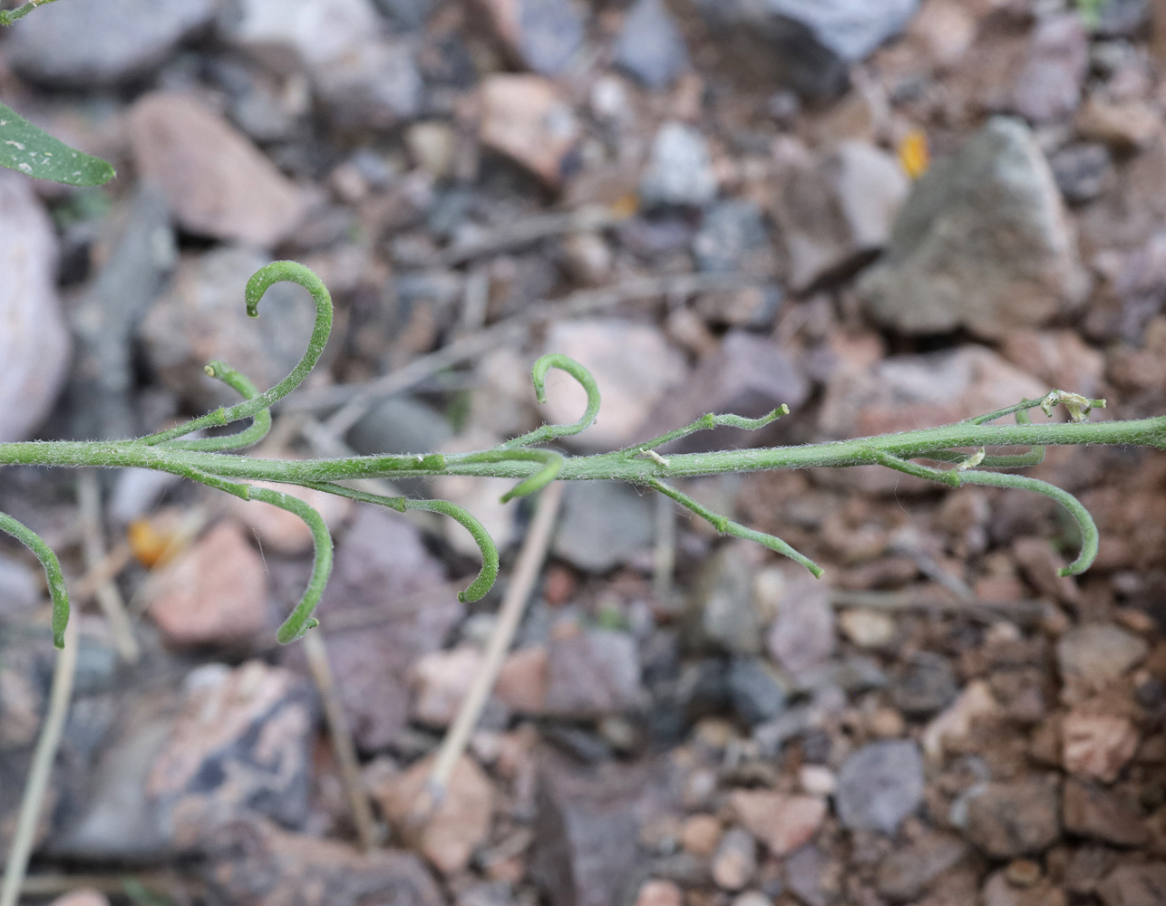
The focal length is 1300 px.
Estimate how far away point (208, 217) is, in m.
0.175
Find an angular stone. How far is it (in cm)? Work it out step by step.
Pixel: (383, 622)
Edges: (370, 750), (391, 515)
Span in the image = √((391 - 370)² + (750 - 515)²) = 236 px
Physical span ≈ 2.9 cm
Distance = focal length · physical span / span in the image = 1300 · 2.9 / 236 = 16.0 cm
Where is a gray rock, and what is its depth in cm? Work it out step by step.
Pixel: (118, 318)
Edges: (90, 437), (148, 186)
Span in the image = √((148 - 90)² + (437 - 186)²) = 258 px
Physical span ≈ 3.3 cm
Distance = focal length · physical span / span in the image = 1300 · 3.3 / 258 = 16.6 cm
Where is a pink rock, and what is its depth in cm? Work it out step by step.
Pixel: (210, 171)
Edges: (133, 106), (286, 234)
Span in the image = √((286 - 133)² + (234 - 106)²) = 199 px
Physical span ≈ 2.7 cm
Distance = focal length · physical span / span in the image = 1300 · 2.7 / 199 = 17.6 cm
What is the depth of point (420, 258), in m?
0.182
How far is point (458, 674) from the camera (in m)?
0.153
